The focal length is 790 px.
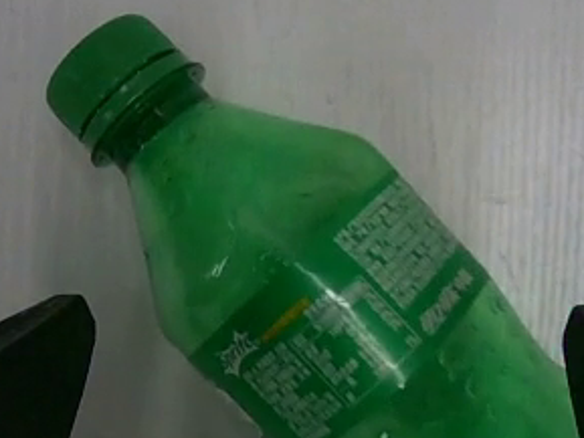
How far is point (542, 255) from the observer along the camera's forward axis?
206 mm

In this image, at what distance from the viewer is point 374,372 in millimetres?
150

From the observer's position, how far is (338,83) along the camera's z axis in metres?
0.211

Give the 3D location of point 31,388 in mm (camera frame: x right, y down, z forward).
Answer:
(-42, 27, 130)

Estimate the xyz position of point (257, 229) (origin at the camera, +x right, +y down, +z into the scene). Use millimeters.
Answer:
(-6, 2, 152)

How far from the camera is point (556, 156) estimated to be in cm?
20.6

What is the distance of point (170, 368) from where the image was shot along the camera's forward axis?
0.213 metres

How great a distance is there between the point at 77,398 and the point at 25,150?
9.0cm

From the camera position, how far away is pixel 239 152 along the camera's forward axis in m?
0.158

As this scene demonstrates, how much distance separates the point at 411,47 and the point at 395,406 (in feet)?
0.328

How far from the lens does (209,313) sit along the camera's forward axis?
0.153m

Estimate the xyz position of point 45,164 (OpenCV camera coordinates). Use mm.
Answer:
(-65, -14, 216)

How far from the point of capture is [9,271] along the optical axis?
0.217 meters

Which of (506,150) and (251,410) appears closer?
(251,410)

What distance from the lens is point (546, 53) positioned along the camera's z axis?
0.679 ft

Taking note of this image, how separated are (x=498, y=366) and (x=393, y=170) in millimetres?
47

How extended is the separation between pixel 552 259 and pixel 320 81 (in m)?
0.078

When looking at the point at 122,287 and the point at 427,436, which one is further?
the point at 122,287

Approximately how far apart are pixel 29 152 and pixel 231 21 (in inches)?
2.52

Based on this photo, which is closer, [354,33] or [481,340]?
[481,340]
